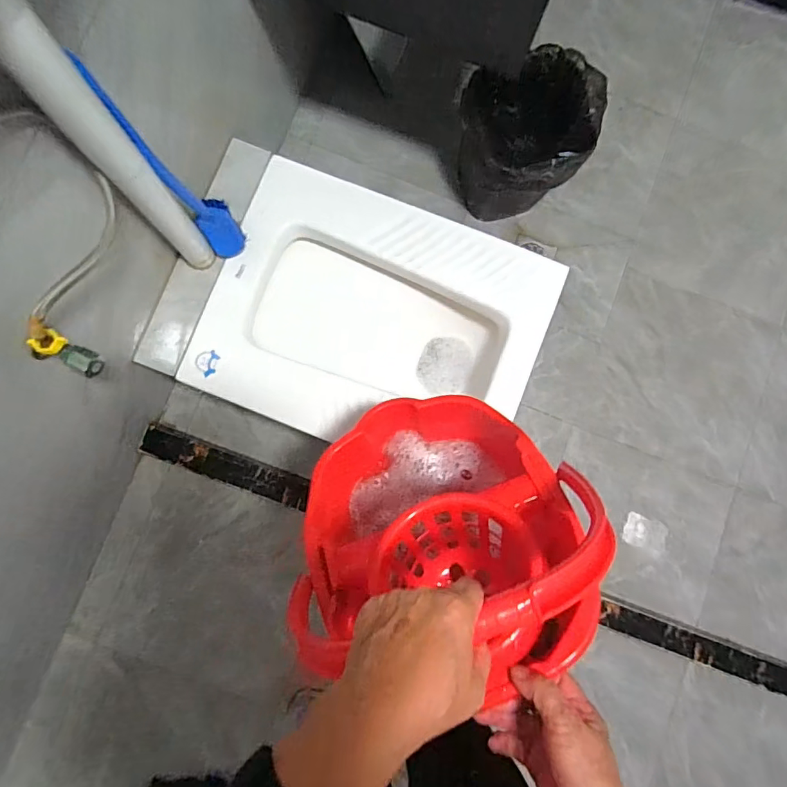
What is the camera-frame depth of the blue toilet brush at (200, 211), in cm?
68.4
